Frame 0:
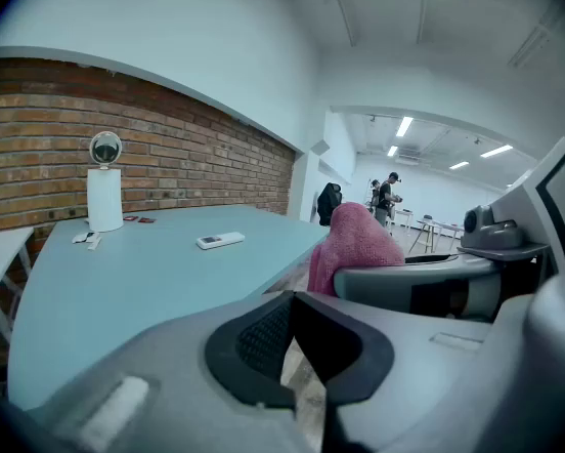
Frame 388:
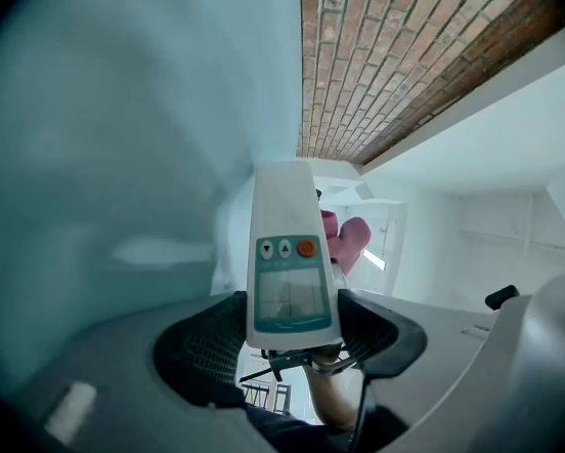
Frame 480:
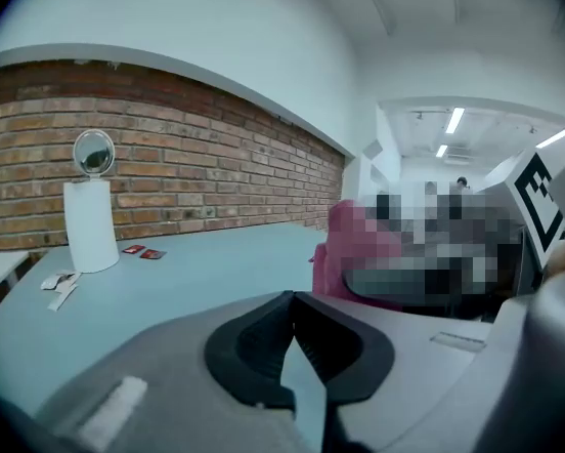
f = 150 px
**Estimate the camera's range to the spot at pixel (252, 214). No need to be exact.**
84 centimeters.

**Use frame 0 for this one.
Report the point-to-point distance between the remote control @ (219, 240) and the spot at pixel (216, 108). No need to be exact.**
93 centimeters.

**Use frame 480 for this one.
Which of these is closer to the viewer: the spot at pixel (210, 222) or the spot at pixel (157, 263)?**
The spot at pixel (157, 263).

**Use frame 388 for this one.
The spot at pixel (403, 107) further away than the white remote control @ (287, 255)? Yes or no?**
Yes.

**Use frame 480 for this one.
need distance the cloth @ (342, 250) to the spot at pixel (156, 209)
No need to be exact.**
67 centimeters.

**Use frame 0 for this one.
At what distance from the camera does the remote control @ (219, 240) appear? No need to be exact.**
48 centimeters.

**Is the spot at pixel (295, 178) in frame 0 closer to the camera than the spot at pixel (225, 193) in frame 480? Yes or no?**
No.

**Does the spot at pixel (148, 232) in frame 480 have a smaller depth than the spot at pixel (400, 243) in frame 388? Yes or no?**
Yes.

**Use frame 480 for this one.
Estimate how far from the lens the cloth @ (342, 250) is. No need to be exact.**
12 centimeters.

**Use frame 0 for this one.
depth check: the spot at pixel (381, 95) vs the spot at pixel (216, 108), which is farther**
The spot at pixel (381, 95).

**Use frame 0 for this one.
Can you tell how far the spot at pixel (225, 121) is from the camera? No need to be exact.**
92 centimeters.

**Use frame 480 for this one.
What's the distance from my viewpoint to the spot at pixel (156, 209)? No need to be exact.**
51 centimeters.

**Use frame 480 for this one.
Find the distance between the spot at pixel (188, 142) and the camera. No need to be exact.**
54 centimeters.

